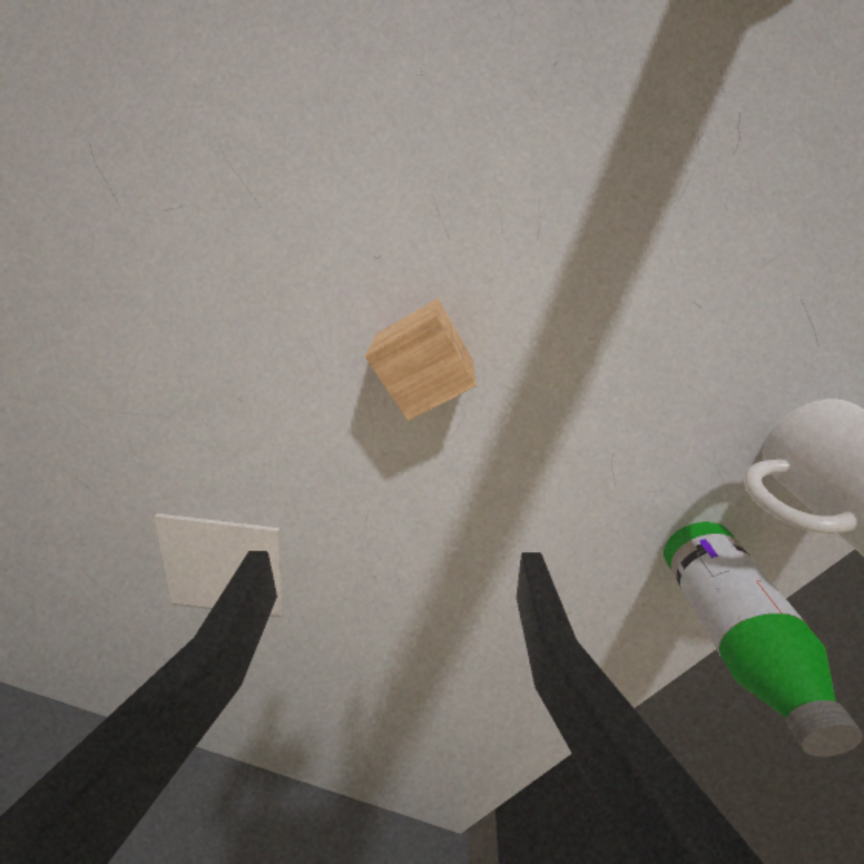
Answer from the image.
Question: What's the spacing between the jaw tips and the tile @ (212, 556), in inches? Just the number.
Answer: 13.3

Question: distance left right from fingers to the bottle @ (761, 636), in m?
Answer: right by 0.210

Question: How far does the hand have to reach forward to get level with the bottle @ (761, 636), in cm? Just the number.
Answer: 10.3

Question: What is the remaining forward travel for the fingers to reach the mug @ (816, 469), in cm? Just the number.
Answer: 15.5

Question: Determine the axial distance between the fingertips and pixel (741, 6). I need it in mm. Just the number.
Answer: 202

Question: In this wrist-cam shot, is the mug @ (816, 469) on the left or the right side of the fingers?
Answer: right

